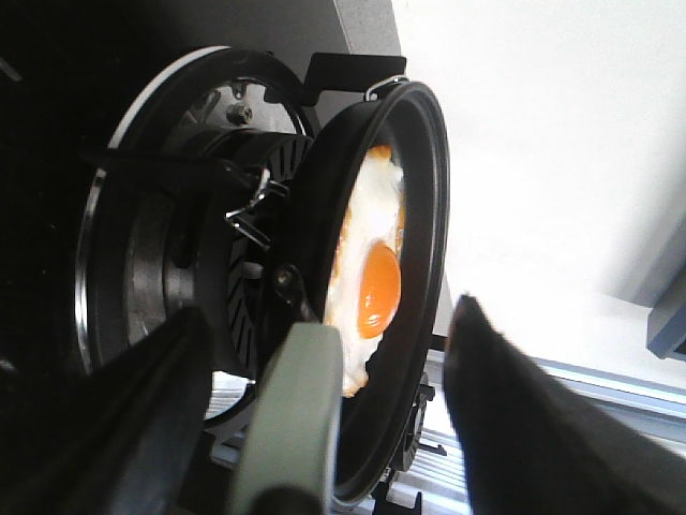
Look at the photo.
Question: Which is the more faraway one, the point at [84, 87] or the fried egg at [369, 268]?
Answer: fried egg at [369, 268]

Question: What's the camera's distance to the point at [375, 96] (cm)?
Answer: 24.4

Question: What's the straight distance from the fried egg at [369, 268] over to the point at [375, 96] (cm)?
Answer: 8.1

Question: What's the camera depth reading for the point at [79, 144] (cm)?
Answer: 16.9

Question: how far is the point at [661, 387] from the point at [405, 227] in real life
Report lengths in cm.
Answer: 102.0

